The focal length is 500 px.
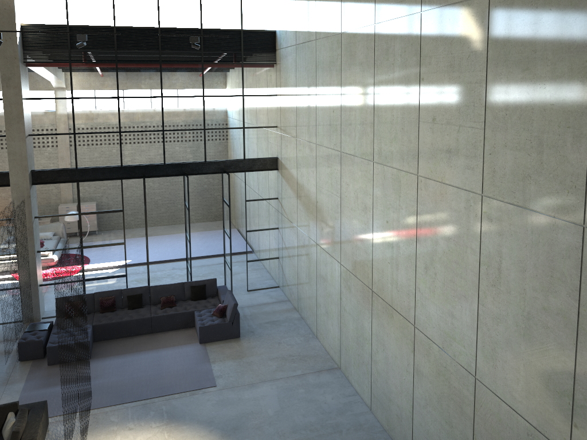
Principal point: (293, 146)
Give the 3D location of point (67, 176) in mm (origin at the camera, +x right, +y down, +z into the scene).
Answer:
(-5678, 760, 12662)

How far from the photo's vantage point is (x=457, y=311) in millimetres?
6461

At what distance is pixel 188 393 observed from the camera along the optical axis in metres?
9.65

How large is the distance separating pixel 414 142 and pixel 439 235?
136cm

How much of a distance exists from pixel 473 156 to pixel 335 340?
623 centimetres

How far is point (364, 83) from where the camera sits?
8728 millimetres

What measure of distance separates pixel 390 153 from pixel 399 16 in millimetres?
2091

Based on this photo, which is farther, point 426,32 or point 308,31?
point 308,31

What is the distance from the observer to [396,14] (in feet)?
24.9

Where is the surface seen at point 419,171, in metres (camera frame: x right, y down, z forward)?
(1.80, 0.35, 7.16)

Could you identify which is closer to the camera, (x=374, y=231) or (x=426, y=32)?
(x=426, y=32)

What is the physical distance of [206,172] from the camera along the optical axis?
13.7 m

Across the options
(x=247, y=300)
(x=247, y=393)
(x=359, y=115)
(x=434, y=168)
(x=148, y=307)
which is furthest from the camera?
(x=247, y=300)

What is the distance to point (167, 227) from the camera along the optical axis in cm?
2118

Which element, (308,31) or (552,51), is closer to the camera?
(552,51)

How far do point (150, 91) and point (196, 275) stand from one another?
20.0 feet

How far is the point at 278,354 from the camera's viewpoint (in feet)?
36.3

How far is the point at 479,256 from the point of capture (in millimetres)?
5987

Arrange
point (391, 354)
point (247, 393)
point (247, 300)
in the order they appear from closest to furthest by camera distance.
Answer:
point (391, 354), point (247, 393), point (247, 300)

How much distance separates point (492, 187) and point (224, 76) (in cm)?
919

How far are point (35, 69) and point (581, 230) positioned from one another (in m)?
12.0

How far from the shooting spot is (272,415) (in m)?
9.01

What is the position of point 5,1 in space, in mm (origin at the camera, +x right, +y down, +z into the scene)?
(-6508, -3280, 11364)
